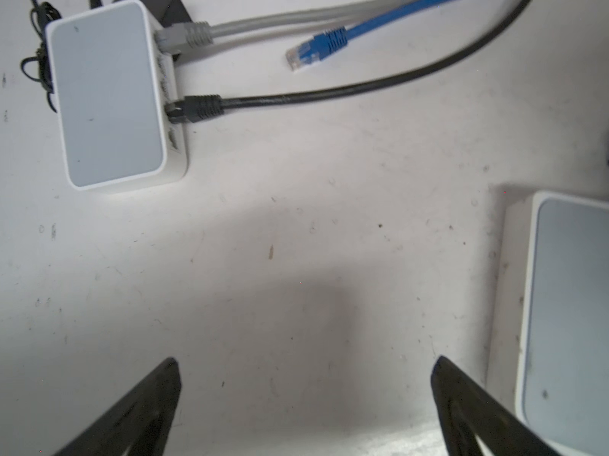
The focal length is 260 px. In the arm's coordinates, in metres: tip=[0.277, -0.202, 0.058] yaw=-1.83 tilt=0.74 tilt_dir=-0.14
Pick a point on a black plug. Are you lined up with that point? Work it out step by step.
Black plug: at (196, 108)
Spot straight below the gripper: (310, 346)
Gap right in the image ≈ -0.067 m
Gap up in the image ≈ 0.132 m
Image right, in the arm's axes = (cos(yaw), sin(yaw)) = (cos(-1.83), sin(-1.83)) = (-0.256, -0.967)
Image up, in the arm's axes = (-sin(yaw), cos(yaw)) = (0.967, -0.256)
Move = gap right × image right + gap up × image up = -0.067 × (-0.256, -0.967) + 0.132 × (0.967, -0.256) = (0.145, 0.031) m
New position = tip + move = (0.277, -0.202) + (0.145, 0.031) = (0.422, -0.171) m
Length of the move = √(0.145² + 0.031²) = 0.148 m
Lined up (within 0.02 m)? 0.148 ≥ 0.02, so no
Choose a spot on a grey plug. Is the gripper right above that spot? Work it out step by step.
Grey plug: at (184, 35)
Spot straight below the gripper: (310, 346)
Gap right in the image ≈ -0.074 m
Gap up in the image ≈ 0.175 m
Image right, in the arm's axes = (cos(yaw), sin(yaw)) = (cos(-1.83), sin(-1.83)) = (-0.256, -0.967)
Image up, in the arm's axes = (-sin(yaw), cos(yaw)) = (0.967, -0.256)
Move = gap right × image right + gap up × image up = -0.074 × (-0.256, -0.967) + 0.175 × (0.967, -0.256) = (0.188, 0.027) m
New position = tip + move = (0.277, -0.202) + (0.188, 0.027) = (0.465, -0.175) m
Length of the move = √(0.188² + 0.027²) = 0.190 m
Lined up (within 0.02 m)? 0.190 ≥ 0.02, so no
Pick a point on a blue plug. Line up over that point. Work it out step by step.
Blue plug: at (313, 49)
Spot straight below the gripper: (310, 346)
Gap right in the image ≈ 0.005 m
Gap up in the image ≈ 0.180 m
Image right, in the arm's axes = (cos(yaw), sin(yaw)) = (cos(-1.83), sin(-1.83)) = (-0.256, -0.967)
Image up, in the arm's axes = (-sin(yaw), cos(yaw)) = (0.967, -0.256)
Move = gap right × image right + gap up × image up = 0.005 × (-0.256, -0.967) + 0.180 × (0.967, -0.256) = (0.173, -0.051) m
New position = tip + move = (0.277, -0.202) + (0.173, -0.051) = (0.450, -0.253) m
Length of the move = √(0.173² + (-0.051)²) = 0.180 m
Lined up already (within 0.02 m)? 0.180 ≥ 0.02, so no
